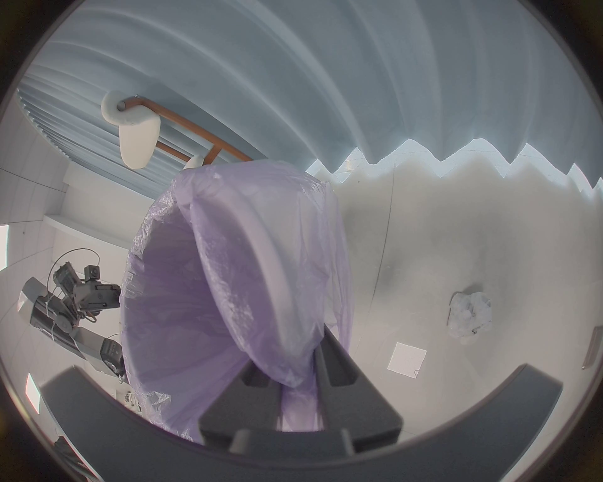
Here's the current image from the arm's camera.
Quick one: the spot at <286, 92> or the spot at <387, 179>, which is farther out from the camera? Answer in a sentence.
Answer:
When the spot at <387, 179> and the spot at <286, 92> are compared by camera distance, the farther is the spot at <387, 179>.
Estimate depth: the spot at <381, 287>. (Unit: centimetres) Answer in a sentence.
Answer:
The camera sees the spot at <381, 287> at a depth of 39.3 cm.
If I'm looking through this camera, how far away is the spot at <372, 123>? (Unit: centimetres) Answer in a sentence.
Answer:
In this image, the depth of the spot at <372, 123> is roughly 34.6 cm.
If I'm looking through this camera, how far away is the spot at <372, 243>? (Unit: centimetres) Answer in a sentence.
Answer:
From the lens, the spot at <372, 243> is about 44.7 cm away.
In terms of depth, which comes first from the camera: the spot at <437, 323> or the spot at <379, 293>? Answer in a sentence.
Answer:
In this photo, of the spot at <437, 323> and the spot at <379, 293>, the one closer to the camera is the spot at <437, 323>.
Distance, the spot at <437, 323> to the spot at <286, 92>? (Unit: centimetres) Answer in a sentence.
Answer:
As the crow flies, the spot at <437, 323> to the spot at <286, 92> is 66.9 cm.
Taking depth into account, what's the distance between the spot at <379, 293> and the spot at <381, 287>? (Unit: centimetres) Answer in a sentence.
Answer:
The vector from the spot at <379, 293> to the spot at <381, 287> has a length of 1.7 cm.
